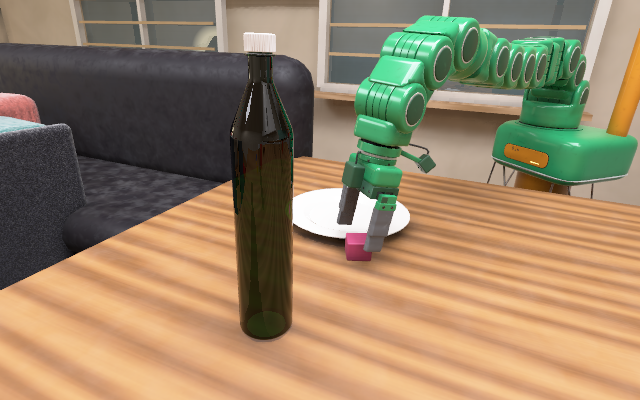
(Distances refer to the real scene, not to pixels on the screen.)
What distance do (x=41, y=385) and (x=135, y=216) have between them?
2.338 feet

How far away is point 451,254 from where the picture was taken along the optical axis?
66.1 cm

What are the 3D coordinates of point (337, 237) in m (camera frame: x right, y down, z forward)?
(0.031, 0.067, 0.666)

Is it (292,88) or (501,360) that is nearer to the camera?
(501,360)

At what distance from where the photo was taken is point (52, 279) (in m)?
0.55

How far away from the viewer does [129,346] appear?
1.424 ft

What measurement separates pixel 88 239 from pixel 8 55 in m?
1.12

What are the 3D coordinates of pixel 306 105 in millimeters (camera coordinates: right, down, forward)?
(-43, -300, 1184)

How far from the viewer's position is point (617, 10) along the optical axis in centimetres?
178.0

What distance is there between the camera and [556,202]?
0.92 m

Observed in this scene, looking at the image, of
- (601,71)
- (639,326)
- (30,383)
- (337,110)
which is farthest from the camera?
(337,110)

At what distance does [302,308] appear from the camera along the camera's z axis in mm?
509

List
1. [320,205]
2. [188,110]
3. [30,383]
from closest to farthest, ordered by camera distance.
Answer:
[30,383] < [320,205] < [188,110]

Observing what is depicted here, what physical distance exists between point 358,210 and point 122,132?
42.02 inches

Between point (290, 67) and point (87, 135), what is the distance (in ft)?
3.07

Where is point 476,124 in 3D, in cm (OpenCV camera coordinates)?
(91.7, -44.2, 218.5)

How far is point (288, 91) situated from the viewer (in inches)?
44.35

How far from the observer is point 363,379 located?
0.40 m

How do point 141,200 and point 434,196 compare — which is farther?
point 141,200

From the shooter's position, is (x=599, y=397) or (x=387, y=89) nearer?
(x=599, y=397)

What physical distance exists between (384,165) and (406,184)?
455mm

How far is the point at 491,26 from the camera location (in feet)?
6.25

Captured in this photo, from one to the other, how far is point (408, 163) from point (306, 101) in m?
1.39
